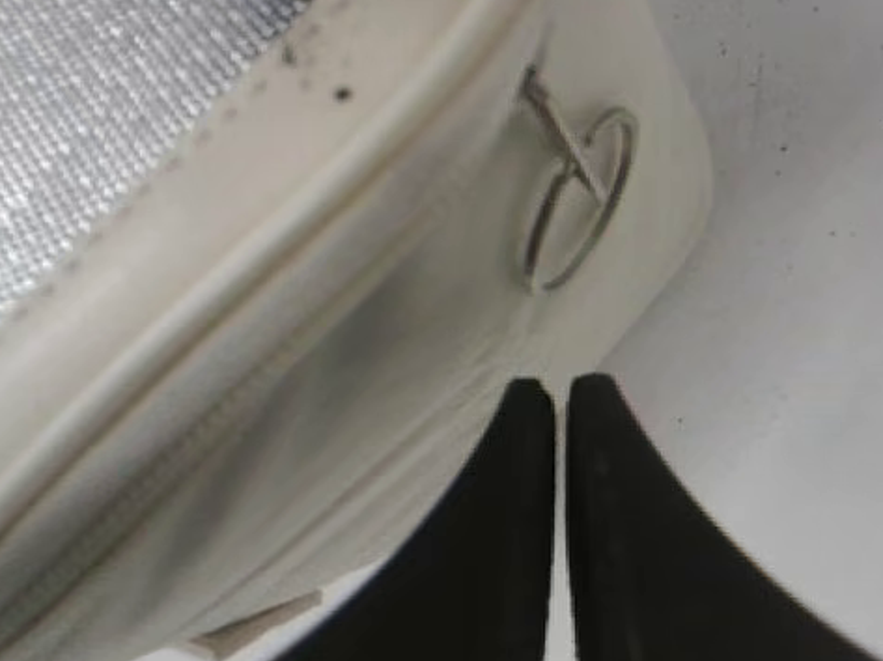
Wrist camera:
In the wrist camera image, the vertical offset of the bag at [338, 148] from the gripper's pointing line is 0.049 metres up.
The left-right offset of the bag with respect to the end effector is 0.019 metres left.
The bag lies at roughly 0.079 metres from the camera.
